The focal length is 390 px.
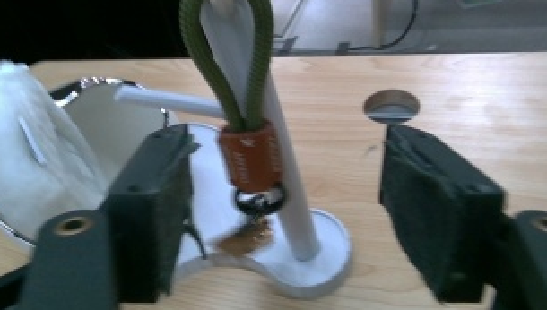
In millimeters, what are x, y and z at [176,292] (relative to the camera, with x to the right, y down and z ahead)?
(-67, 95, 272)

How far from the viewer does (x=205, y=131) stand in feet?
1.207

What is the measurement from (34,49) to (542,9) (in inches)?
73.34

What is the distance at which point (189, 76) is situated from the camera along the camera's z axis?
470 mm

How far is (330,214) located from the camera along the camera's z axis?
27.4 cm

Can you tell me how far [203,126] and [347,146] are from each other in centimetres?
13.7

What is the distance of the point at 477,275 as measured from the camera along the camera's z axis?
0.241 feet

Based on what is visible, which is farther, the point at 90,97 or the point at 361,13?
the point at 361,13

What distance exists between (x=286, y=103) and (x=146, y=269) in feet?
1.091

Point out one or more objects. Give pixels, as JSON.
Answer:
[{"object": "orange-brown leather band", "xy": [250, 155]}, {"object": "small dark metal ring", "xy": [260, 203]}]

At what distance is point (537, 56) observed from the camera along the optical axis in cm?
36.6

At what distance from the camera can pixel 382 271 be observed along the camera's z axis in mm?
254

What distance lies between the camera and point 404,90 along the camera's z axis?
1.212 ft

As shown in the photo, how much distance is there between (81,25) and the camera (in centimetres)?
136.9

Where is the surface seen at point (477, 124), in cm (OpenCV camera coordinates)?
(16.6, -2.5, 32.3)

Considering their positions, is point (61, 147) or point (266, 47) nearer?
point (266, 47)

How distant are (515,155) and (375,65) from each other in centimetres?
16.3

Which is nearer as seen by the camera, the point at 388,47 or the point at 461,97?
the point at 461,97
